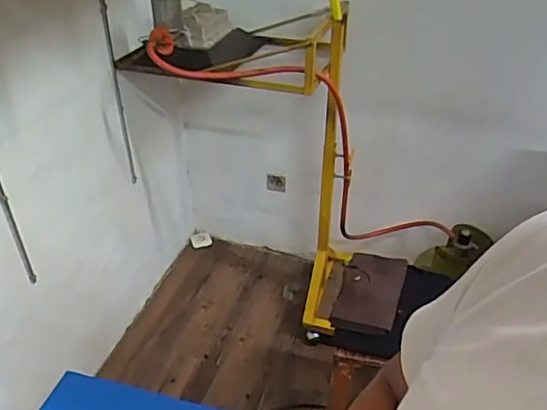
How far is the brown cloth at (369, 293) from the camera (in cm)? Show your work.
Endpoints: (378, 255), (358, 332)
True span ≈ 20.3 cm
Span in the image = √((378 - 358)² + (332 - 255)²) = 80 px
Focal length ≈ 550 px
Distance from the camera = focal length × true span / span in the image = 550 × 20.3 / 80 = 139.6 cm
